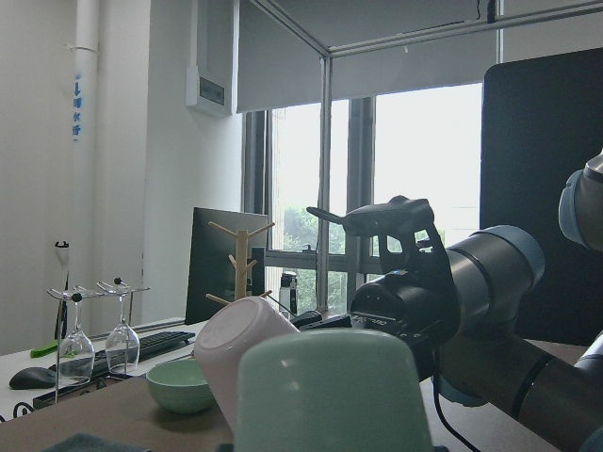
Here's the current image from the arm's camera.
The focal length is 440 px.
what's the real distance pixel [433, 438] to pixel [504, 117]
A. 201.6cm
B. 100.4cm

A

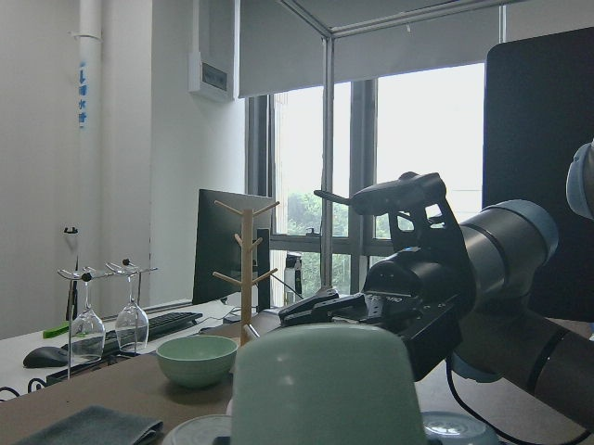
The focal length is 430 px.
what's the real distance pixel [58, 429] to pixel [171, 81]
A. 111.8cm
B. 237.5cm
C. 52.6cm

B

